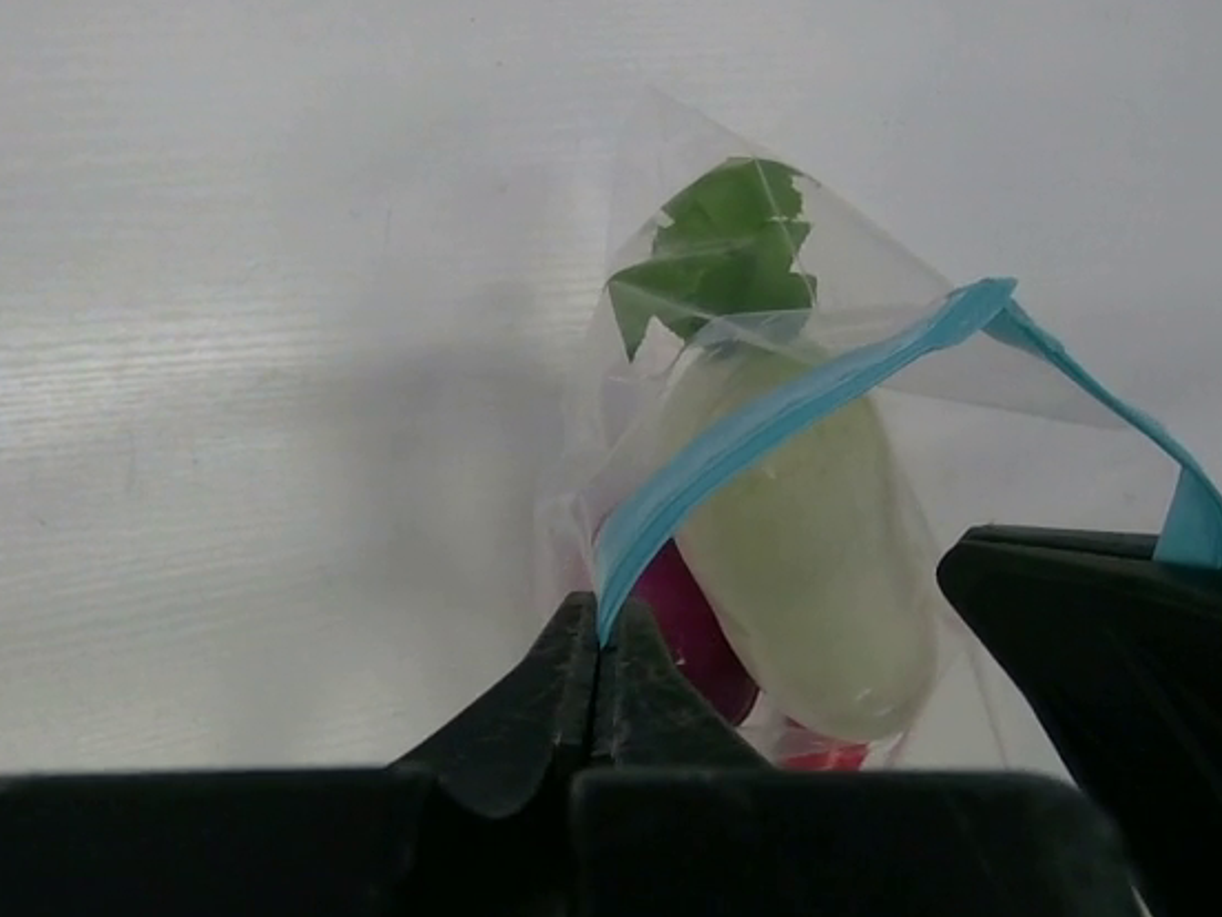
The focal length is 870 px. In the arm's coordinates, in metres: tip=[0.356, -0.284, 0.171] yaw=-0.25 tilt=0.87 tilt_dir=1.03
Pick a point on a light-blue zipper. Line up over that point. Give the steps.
Light-blue zipper: at (1198, 532)
Where the gripper would land: (481, 534)
Gap right in the image ≈ 0.094 m
Gap up in the image ≈ 0.013 m
Image right, in the arm's axes = (cos(yaw), sin(yaw)) = (cos(-0.25), sin(-0.25)) = (0.969, -0.247)
Image up, in the arm's axes = (-sin(yaw), cos(yaw)) = (0.247, 0.969)
Move = gap right · image right + gap up · image up = 0.094 · (0.969, -0.247) + 0.013 · (0.247, 0.969) = (0.094, -0.011) m
Target = tip + move = (0.356, -0.284) + (0.094, -0.011) = (0.450, -0.295) m
Distance to move = √(0.094² + (-0.011)²) = 0.095 m
Already lined up (within 0.02 m)? 0.095 ≥ 0.02, so no
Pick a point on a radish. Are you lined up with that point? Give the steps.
Radish: at (815, 583)
Where the gripper would land: (481, 534)
Gap right in the image ≈ 0.067 m
Gap up in the image ≈ -0.005 m
Image right, in the arm's axes = (cos(yaw), sin(yaw)) = (cos(-0.25), sin(-0.25)) = (0.969, -0.247)
Image up, in the arm's axes = (-sin(yaw), cos(yaw)) = (0.247, 0.969)
Move = gap right · image right + gap up · image up = 0.067 · (0.969, -0.247) + (-0.005) · (0.247, 0.969) = (0.064, -0.021) m
Target = tip + move = (0.356, -0.284) + (0.064, -0.021) = (0.420, -0.305) m
Distance to move = √(0.064² + (-0.021)²) = 0.067 m
Lined up (within 0.02 m)? 0.067 ≥ 0.02, so no
